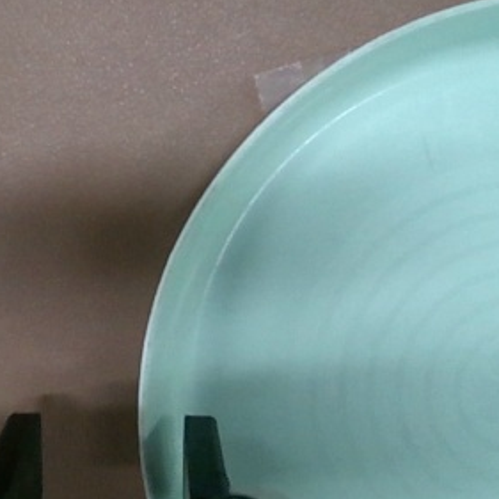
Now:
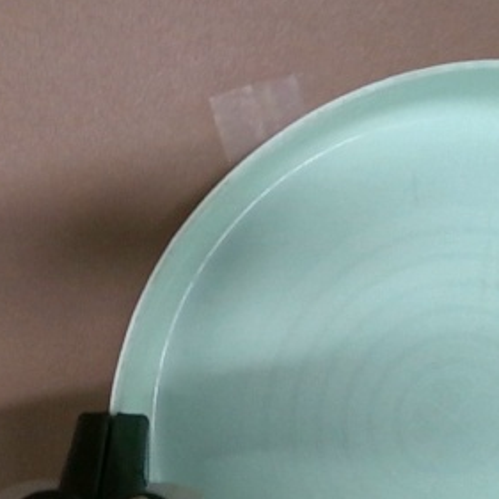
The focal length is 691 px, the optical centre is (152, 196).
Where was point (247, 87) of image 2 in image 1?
[296, 64]
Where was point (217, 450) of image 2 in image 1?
[252, 470]
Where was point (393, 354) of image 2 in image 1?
[452, 367]
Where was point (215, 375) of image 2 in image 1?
[252, 386]
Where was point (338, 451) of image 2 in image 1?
[386, 474]
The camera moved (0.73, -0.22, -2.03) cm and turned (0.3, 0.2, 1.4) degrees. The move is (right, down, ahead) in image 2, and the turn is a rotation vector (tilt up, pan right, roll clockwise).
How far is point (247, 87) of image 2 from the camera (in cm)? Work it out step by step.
Match in image 1: (296, 64)
Lens distortion: small
With the camera's turn undone = (296, 64) rotated by (-0.3, -0.2, -1.4) degrees = (290, 64)
Shift in x = 290 - 247 = 43 px
Pixels from centre = 290 - 152 = 138 px
Depth = (focal length * move right - pixels from centre * move ahead) / shift = (691 * 0.73 - 138 * (-2.03)) / 43 = (504.43 - (-280.14)) / 43 = 784.57 / 43 = 18.2 cm
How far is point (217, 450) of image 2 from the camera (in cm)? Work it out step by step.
Match in image 1: (252, 470)
Lens distortion: small
With the camera's turn undone = (252, 470) rotated by (-0.3, -0.2, -1.4) degrees = (256, 472)
Shift in x = 256 - 217 = 39 px
Pixels from centre = 256 - 152 = 104 px
Depth = (focal length * move right - pixels from centre * move ahead) / shift = (691 * 0.73 - 104 * (-2.03)) / 39 = (504.43 - (-211.12)) / 39 = 715.55 / 39 = 18.3 cm
